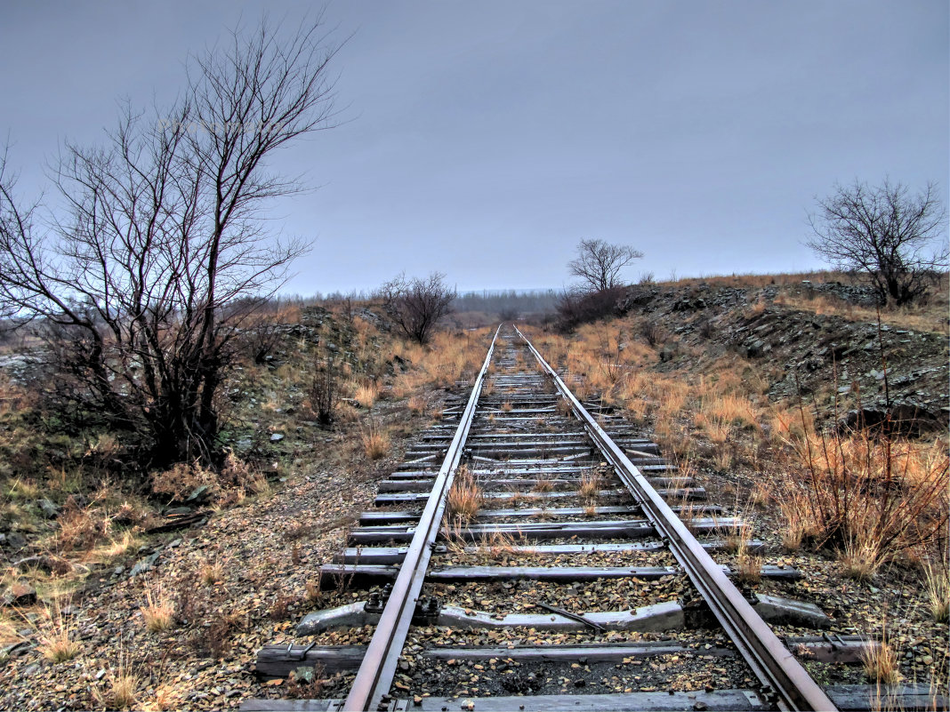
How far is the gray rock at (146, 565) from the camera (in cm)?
377.1
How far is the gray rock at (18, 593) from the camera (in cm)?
341.0
